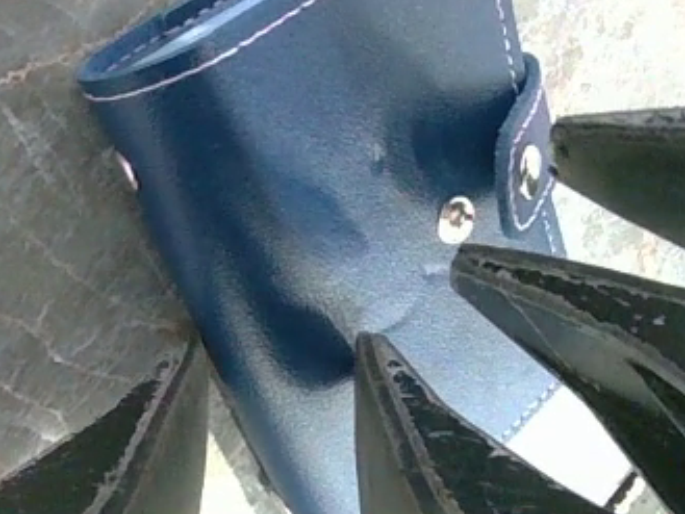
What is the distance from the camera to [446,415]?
0.109 metres

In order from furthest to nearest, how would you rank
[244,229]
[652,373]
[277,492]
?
1. [277,492]
2. [244,229]
3. [652,373]

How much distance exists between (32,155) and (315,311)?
5.0cm

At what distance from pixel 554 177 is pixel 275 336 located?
59 millimetres

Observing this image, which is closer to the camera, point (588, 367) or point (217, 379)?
point (588, 367)

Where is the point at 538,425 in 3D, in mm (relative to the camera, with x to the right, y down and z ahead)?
(50, 43, 235)

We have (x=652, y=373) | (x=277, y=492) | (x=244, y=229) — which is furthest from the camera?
(x=277, y=492)

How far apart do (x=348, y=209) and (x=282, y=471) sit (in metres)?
0.047

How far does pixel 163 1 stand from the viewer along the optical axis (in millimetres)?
135

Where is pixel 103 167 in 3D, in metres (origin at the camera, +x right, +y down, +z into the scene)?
(-0.036, -0.014, 0.134)

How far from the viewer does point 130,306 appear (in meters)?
0.142

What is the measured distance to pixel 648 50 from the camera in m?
0.238

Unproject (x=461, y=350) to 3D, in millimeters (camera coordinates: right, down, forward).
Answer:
(22, 18, 171)

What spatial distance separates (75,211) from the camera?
0.132m

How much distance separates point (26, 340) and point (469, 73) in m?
0.085

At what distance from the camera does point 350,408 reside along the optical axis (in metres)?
0.156

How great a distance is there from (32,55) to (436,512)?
0.275ft

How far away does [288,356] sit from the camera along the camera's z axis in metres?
0.145

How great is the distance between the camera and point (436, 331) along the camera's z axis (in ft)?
0.545

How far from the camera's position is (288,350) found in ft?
0.473

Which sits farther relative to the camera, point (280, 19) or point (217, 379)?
point (217, 379)
